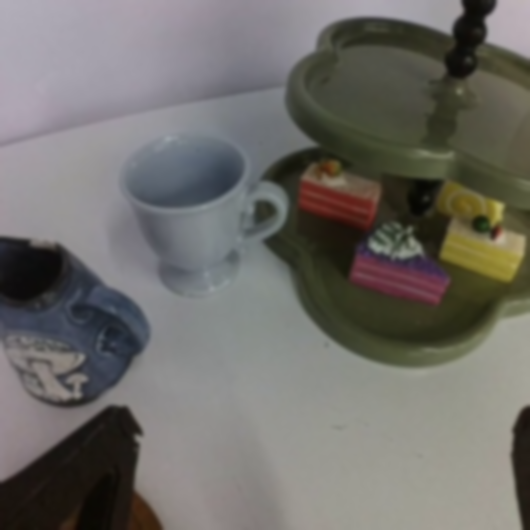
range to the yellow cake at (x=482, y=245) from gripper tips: 27.4 cm
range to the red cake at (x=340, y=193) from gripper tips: 27.9 cm
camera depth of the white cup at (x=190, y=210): 25.1 cm
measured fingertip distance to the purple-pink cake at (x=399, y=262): 23.4 cm
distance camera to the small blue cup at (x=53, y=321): 20.7 cm
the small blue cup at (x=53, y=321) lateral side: Left
